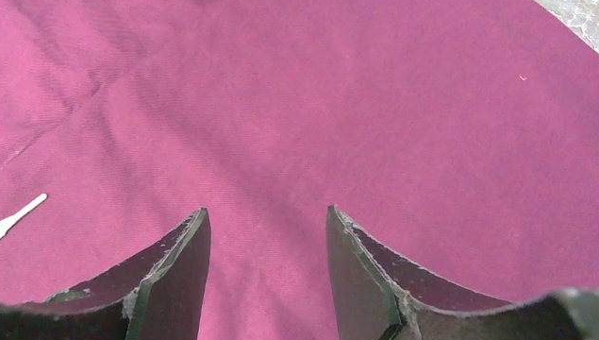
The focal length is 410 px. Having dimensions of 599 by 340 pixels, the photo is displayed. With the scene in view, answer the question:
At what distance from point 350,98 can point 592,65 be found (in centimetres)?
18.9

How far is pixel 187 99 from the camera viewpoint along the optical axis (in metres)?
0.286

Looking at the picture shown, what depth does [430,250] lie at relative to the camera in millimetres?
269

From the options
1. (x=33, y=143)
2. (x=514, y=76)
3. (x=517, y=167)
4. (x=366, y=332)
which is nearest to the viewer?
(x=366, y=332)

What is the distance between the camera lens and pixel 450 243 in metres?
0.272

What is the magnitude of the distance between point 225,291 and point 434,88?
205 mm

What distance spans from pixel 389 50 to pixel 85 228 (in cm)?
24.8

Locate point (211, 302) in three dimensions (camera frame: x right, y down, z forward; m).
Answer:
(-0.054, 0.082, 0.247)

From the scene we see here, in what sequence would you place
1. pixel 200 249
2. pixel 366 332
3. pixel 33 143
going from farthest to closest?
pixel 33 143 → pixel 200 249 → pixel 366 332

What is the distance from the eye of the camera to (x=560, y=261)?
275 mm

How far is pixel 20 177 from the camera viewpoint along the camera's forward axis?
25.9 centimetres

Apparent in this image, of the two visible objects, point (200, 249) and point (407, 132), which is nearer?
point (200, 249)

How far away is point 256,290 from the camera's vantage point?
0.827ft

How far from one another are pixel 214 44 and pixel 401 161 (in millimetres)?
160

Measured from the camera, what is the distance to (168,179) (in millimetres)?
268

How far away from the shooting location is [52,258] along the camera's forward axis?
24.6 centimetres

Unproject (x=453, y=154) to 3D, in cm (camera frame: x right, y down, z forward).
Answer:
(10.6, -1.1, 29.1)

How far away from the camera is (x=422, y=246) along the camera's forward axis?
27.0 centimetres

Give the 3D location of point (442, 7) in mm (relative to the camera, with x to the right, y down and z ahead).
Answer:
(112, -128, 327)

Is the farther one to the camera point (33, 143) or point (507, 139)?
point (507, 139)

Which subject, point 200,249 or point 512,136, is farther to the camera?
point 512,136

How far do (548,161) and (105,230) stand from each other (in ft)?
1.001

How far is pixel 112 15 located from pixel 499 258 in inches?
12.80
